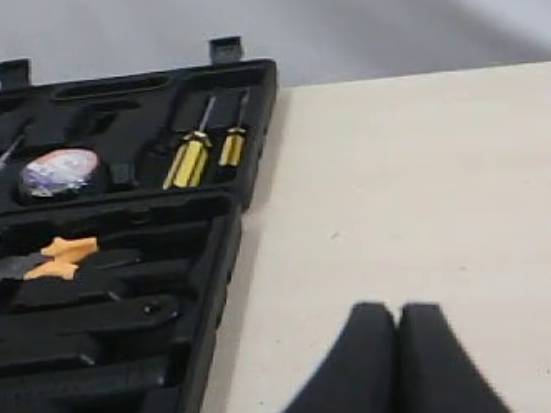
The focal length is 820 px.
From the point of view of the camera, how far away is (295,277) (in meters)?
0.48

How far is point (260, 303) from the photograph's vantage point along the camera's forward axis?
0.46 metres

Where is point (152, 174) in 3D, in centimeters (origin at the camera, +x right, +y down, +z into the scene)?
(-8.4, -2.3, 58.3)

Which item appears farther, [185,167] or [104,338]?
[185,167]

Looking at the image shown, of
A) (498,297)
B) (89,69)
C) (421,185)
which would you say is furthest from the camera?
(89,69)

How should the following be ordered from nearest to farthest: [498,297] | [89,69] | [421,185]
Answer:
[498,297], [421,185], [89,69]

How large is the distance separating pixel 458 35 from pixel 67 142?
62.5cm

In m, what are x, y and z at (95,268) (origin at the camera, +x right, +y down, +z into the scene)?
(-0.101, 0.035, 0.486)

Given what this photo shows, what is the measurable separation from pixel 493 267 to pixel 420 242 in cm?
5.0

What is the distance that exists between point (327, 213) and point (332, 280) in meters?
0.07

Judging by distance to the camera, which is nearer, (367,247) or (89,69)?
(367,247)

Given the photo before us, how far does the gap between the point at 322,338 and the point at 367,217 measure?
11.4 centimetres

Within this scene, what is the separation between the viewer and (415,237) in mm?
486

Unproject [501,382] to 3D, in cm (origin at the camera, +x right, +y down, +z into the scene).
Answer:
(10.4, 8.1, 37.4)

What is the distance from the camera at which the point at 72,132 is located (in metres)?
0.66

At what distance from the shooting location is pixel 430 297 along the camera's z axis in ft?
1.43

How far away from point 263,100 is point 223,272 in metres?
0.22

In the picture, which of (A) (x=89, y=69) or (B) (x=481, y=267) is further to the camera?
(A) (x=89, y=69)

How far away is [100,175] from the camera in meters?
0.57

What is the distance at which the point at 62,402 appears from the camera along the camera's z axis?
38.9 centimetres

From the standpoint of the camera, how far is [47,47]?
1162 millimetres

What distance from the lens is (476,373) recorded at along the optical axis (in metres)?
0.09

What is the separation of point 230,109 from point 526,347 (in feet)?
1.10
